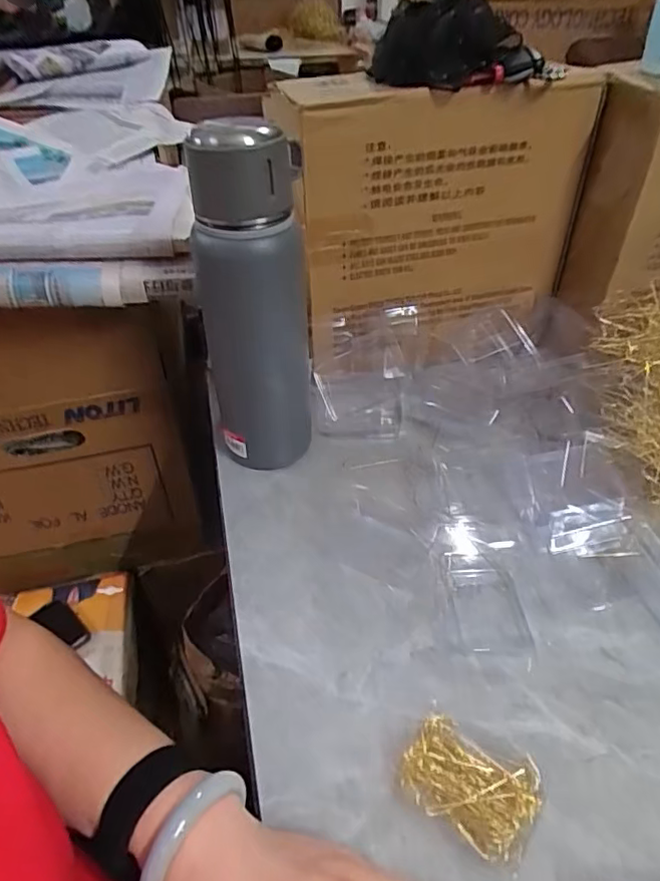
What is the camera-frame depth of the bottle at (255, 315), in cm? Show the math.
Opposite edges: (233, 117), (269, 471)
Actual size parallel to the image plane ≈ 28.5 cm
Size in the image = √((269 - 233)² + (471 - 117)²) = 356 px
Focal length ≈ 560 px
Distance from the camera = focal length · actual size / size in the image = 560 · 28.5 / 356 = 44.8 cm
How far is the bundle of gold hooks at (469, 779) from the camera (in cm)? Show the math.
Opposite edges: (400, 756), (535, 822)
Actual size parallel to the image plane ≈ 8.4 cm
Size in the image = √((535 - 400)² + (822 - 756)²) = 150 px
Distance from the camera = focal length · actual size / size in the image = 560 · 8.4 / 150 = 31.4 cm
